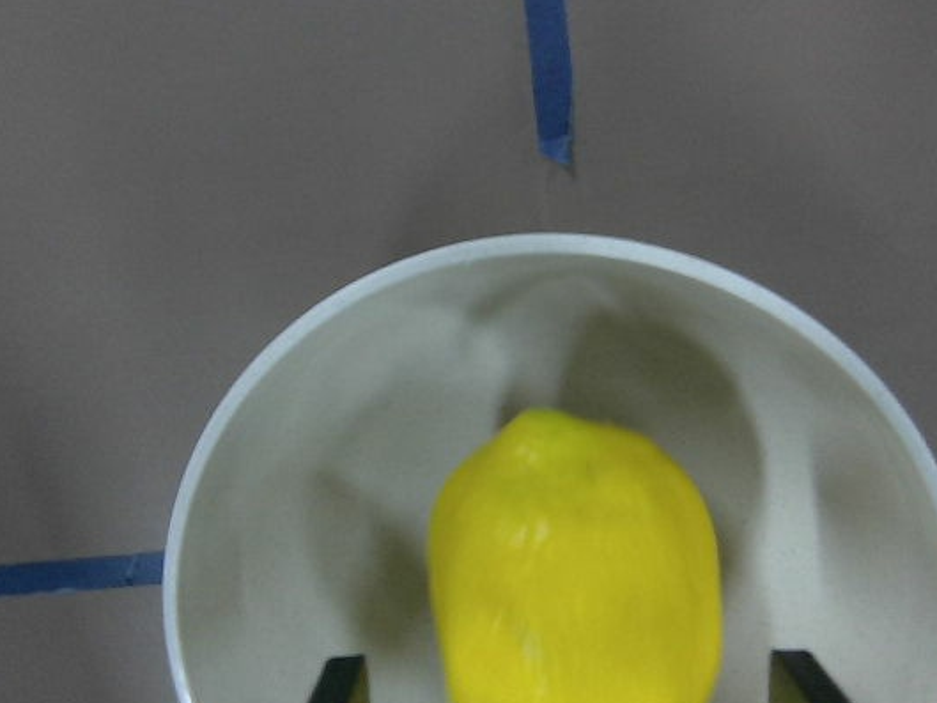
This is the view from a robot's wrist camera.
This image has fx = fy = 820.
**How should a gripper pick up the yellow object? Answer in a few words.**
Grip gently around its sides.

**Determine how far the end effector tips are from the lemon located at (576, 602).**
1.6cm

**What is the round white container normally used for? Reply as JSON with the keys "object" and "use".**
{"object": "bowl", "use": "holding or serving food"}

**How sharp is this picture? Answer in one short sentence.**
The picture is soft and somewhat blurry.

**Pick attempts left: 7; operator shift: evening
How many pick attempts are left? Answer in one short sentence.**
There are 7 pick attempts left.

